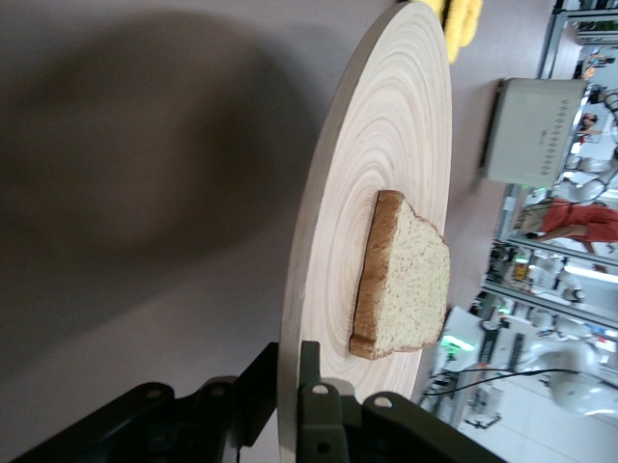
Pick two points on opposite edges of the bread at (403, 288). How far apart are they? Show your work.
Real span ≈ 9.4 cm
Edges: (393, 350), (416, 215)
Span in pixels = √((416 − 393)² + (350 − 215)²) = 137 px
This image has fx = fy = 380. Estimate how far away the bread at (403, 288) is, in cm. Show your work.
Distance from the camera = focal length × real span ÷ span in pixels = 380 × 9.4 ÷ 137 = 26.1 cm
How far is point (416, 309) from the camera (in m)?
0.276
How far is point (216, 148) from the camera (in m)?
0.224
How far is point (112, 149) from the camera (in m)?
0.173
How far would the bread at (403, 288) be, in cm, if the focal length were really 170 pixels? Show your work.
Distance from the camera = focal length × real span ÷ span in pixels = 170 × 9.4 ÷ 137 = 11.7 cm
